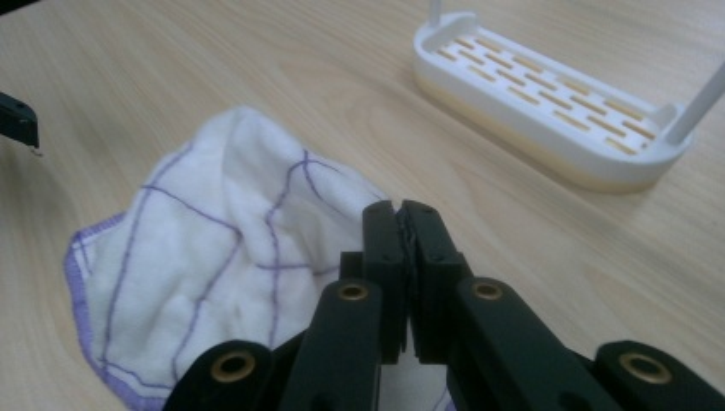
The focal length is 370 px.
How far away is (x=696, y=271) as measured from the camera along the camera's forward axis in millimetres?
167

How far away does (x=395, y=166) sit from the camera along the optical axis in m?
0.217

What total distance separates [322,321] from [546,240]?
0.508 ft

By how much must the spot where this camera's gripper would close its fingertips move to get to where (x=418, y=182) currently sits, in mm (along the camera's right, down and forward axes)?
(23, -19, 97)

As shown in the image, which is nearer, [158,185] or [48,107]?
[158,185]

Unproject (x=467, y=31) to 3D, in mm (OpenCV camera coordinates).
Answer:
(75, -122, 261)

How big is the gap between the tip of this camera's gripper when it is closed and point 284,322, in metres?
0.067

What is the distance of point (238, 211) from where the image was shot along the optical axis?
6.48 inches

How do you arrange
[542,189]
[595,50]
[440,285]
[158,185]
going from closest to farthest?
1. [440,285]
2. [158,185]
3. [542,189]
4. [595,50]

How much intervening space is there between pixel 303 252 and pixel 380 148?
0.305 feet

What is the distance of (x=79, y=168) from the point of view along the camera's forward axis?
0.239 metres

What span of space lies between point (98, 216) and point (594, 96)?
0.984 ft

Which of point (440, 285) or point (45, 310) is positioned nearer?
point (440, 285)

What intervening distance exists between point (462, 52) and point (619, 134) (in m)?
0.110

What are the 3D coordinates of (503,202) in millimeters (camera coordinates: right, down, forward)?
(75, -1, 196)

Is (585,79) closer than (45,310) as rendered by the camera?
No

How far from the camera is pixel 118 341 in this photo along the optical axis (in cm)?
15.5

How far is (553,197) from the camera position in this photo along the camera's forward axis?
0.196 m

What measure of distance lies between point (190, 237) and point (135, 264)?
0.025 m

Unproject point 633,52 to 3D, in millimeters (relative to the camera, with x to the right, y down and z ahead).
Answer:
(190, -107, 257)

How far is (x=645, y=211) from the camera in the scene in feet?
0.613

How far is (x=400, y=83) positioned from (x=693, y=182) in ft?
0.579

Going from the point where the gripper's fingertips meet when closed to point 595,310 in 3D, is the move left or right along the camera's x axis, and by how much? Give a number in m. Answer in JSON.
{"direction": "right", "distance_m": 0.093}

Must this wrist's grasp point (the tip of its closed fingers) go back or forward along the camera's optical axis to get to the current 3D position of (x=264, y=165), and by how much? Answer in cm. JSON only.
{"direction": "forward", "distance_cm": 5.8}

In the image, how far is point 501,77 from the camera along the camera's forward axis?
23.5 centimetres

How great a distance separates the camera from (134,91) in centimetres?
27.9

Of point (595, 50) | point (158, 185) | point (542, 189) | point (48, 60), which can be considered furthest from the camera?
point (48, 60)
